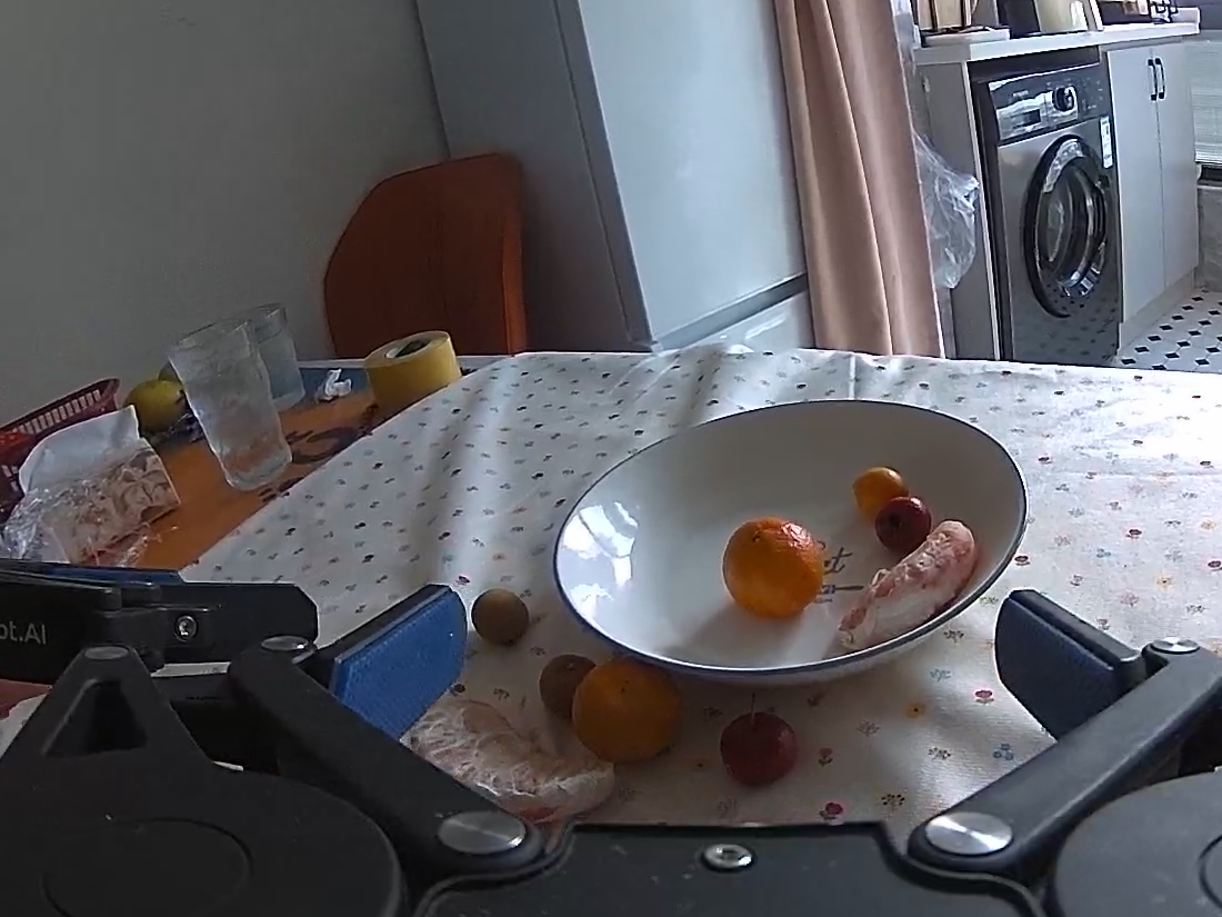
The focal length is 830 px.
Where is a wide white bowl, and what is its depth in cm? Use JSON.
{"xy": [637, 561], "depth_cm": 37.9}
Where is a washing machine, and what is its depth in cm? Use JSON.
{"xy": [1044, 125], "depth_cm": 170.6}
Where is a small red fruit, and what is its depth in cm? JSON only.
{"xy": [760, 747], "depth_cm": 26.2}
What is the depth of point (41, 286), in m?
1.000
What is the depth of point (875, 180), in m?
1.336
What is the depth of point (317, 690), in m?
0.076
